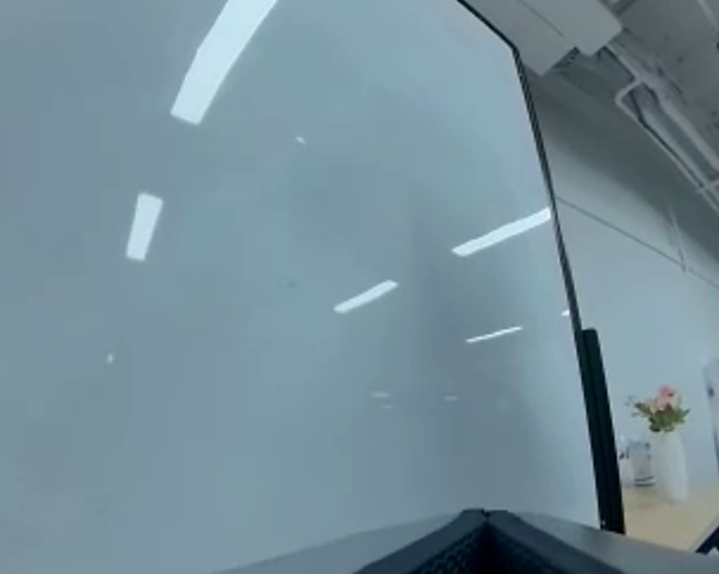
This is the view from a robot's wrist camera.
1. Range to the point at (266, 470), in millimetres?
I'd estimate 177mm.
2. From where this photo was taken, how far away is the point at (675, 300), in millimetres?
I'd say 1818mm.
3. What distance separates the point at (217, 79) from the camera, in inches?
Around 9.6in.
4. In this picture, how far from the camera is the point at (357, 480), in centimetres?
Its depth is about 19.4cm.
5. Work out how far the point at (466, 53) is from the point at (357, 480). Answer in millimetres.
Close to 540mm.
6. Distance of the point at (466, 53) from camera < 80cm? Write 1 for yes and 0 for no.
1
